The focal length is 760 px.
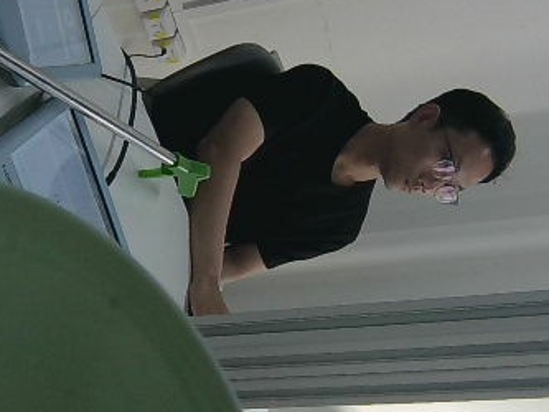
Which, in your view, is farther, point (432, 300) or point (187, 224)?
point (187, 224)

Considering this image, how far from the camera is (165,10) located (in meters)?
2.469

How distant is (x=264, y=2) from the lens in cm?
246.2

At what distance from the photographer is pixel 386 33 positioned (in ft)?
8.166

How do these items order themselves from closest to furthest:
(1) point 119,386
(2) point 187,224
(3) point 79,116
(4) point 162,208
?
(1) point 119,386 < (3) point 79,116 < (4) point 162,208 < (2) point 187,224

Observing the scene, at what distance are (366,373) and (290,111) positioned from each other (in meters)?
1.123

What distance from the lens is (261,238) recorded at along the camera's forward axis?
165.0 cm

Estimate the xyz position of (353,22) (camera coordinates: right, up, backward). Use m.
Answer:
(0.254, 0.593, -2.476)

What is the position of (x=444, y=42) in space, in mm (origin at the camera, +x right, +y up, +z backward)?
(543, 527, -2485)

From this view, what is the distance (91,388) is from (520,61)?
2.491 meters

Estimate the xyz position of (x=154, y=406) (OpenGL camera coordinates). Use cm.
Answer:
(-3.2, -5.2, -20.0)

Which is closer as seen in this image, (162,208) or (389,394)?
(389,394)

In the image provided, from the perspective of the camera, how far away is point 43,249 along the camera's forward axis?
0.202 m

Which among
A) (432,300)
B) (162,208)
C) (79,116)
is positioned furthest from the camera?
(162,208)

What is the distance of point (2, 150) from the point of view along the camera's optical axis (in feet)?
2.531

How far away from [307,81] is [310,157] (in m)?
0.155

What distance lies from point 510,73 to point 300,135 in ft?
4.051

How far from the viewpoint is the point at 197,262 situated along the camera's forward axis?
1.343 m

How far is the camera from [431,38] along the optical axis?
2482mm

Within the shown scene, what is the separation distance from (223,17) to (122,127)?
1.646 m

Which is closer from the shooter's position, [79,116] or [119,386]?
[119,386]

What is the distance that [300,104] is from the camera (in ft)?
5.070

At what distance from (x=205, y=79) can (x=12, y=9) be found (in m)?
0.758
